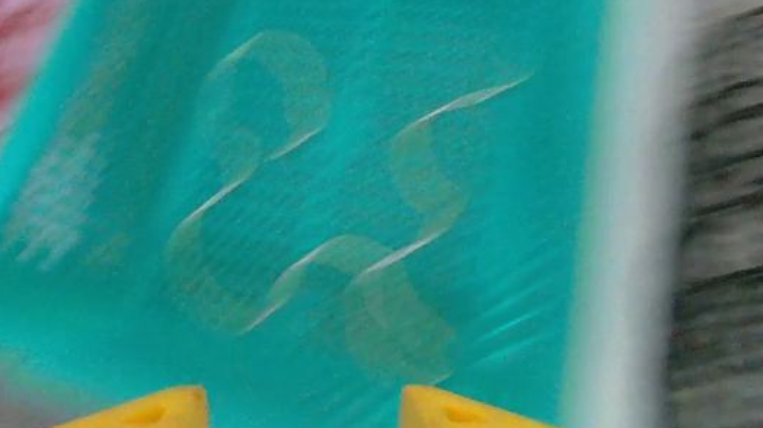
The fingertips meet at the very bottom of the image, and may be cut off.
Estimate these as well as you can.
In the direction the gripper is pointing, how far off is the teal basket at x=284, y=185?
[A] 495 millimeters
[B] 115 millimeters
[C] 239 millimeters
C
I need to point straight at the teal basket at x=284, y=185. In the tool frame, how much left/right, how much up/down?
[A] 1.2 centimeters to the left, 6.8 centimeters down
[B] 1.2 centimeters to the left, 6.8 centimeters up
A
